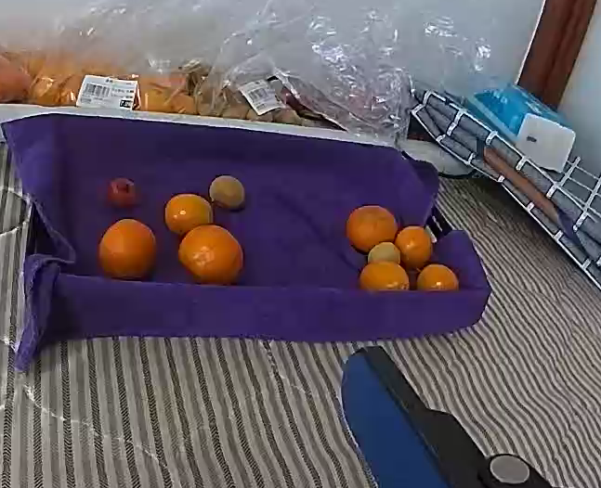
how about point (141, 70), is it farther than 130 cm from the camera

no

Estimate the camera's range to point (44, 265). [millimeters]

Close to 294 mm.

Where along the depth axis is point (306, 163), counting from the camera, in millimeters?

The depth is 523 mm.

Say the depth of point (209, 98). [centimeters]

The depth is 55.5 cm.

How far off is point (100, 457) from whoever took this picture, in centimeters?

I'd say 26.4 cm.

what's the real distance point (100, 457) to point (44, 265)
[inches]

About 4.4 in apart.

